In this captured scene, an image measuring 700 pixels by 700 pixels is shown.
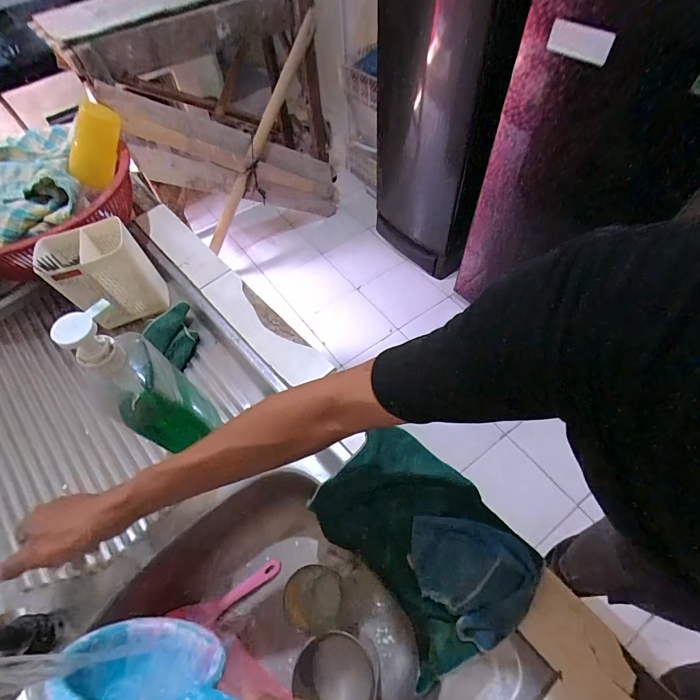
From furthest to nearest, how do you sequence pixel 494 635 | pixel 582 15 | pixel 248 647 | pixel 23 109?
pixel 23 109, pixel 582 15, pixel 248 647, pixel 494 635

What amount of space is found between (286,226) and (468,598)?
1.707 meters

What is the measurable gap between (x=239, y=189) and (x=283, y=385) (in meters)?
1.163

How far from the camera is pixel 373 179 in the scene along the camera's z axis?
198.9 centimetres

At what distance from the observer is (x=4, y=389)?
61.0cm

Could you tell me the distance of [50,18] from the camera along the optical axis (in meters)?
1.193

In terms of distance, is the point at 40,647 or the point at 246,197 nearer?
the point at 40,647

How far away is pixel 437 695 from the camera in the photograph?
39.3 centimetres

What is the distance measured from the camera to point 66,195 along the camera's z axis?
0.596m

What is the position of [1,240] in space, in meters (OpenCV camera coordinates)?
(-0.544, -0.171, 0.594)

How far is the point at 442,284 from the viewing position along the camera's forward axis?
5.389ft

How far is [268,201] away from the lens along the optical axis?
1624mm

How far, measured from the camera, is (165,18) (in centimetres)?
110.6

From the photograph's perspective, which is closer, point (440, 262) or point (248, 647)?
point (248, 647)

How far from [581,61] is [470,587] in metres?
1.046

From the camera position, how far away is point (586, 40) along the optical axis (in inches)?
32.09

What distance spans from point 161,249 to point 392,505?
0.622 m

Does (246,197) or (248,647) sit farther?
(246,197)

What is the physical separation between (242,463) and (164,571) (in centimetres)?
31.1

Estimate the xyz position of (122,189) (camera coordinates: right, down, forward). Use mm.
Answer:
(-422, -298, 708)

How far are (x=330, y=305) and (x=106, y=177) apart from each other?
999mm

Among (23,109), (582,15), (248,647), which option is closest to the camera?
(248,647)

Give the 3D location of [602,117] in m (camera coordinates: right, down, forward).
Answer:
(0.594, -0.547, 0.897)
